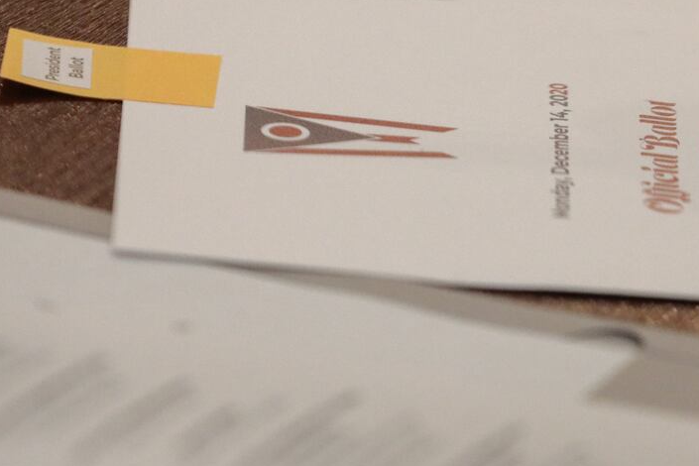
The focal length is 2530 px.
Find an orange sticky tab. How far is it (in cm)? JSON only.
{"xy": [110, 71], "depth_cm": 44.6}
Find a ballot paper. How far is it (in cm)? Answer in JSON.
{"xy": [629, 154], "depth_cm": 43.3}
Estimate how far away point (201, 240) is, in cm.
40.9
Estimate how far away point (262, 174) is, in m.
0.423
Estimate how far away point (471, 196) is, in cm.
42.1
